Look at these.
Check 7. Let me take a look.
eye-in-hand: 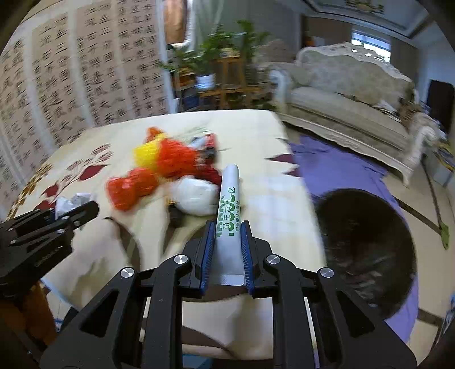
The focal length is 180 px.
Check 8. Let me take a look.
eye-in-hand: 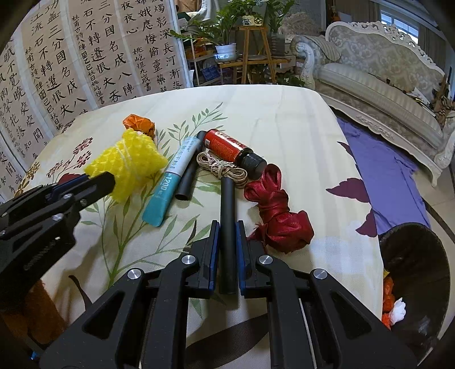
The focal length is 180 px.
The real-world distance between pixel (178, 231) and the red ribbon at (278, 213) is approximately 7.8 cm.
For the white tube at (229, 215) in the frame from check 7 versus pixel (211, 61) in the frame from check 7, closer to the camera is the white tube at (229, 215) in the frame from check 7.
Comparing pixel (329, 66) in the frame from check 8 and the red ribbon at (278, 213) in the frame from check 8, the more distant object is pixel (329, 66) in the frame from check 8.
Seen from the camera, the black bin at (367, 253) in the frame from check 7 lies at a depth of 29.7 cm.
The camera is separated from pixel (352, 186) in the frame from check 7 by 105.0 cm.
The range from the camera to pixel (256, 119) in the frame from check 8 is 22.2 cm.
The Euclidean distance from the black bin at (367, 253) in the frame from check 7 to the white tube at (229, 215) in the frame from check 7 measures 40.1 cm.
